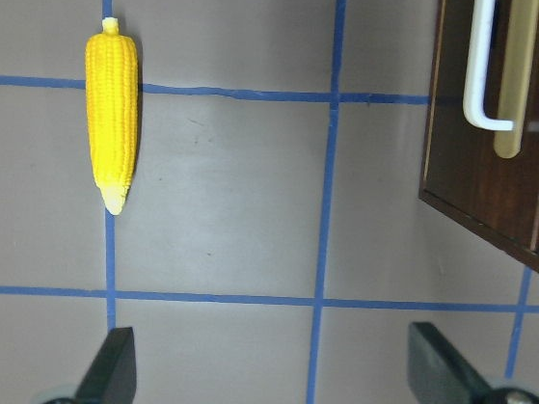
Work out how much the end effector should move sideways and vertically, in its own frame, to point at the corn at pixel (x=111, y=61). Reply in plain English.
The in-plane displacement from the gripper axis to the corn at pixel (x=111, y=61) amounts to 13.0 centimeters to the left and 13.4 centimeters up.
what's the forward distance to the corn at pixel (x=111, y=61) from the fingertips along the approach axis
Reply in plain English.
Depth-wise, along the approach, the corn at pixel (x=111, y=61) lies in front of the fingers by 28.1 centimeters.
